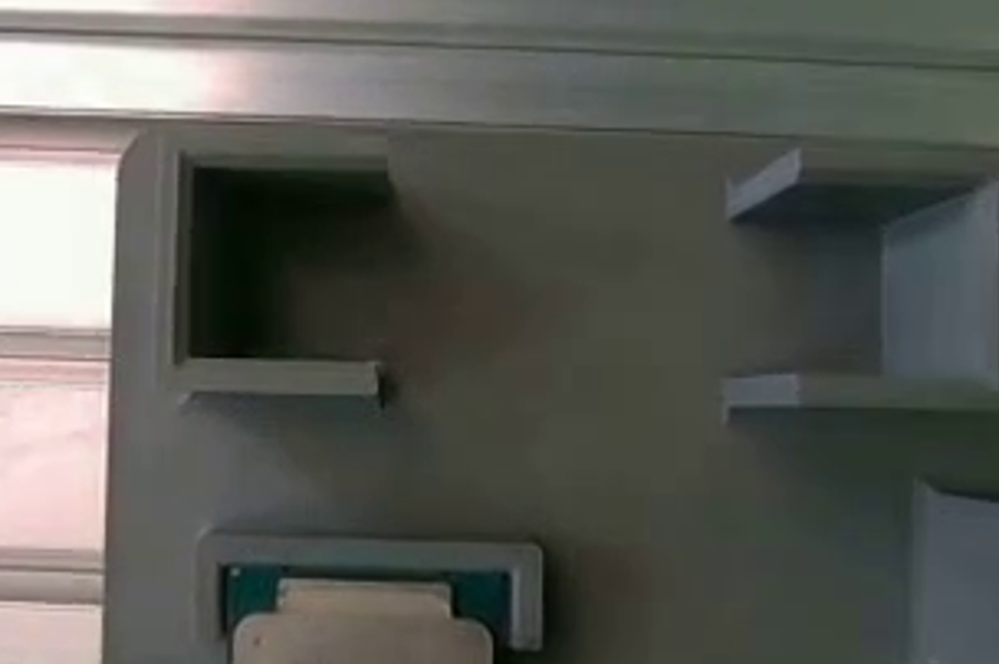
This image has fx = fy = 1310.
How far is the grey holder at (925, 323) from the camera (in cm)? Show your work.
Physical span ≈ 3.8 cm
Edges: (870, 149), (870, 405)
Apparent span = 405 - 149 = 256 px
Depth = focal length · physical span / apparent span = 1310 · 3.8 / 256 = 19.4 cm
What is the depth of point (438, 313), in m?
0.230
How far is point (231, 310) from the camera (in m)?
0.223
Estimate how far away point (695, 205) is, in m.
0.231
